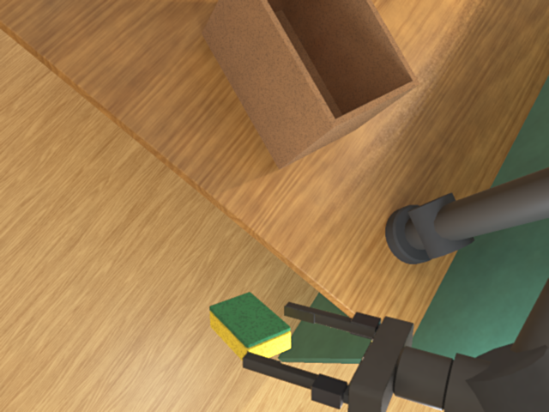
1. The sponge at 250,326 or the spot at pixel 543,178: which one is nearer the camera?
the sponge at 250,326
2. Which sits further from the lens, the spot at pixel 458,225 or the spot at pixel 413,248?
the spot at pixel 413,248
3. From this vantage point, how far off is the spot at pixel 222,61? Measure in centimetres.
105.5 cm
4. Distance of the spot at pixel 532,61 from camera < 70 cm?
no
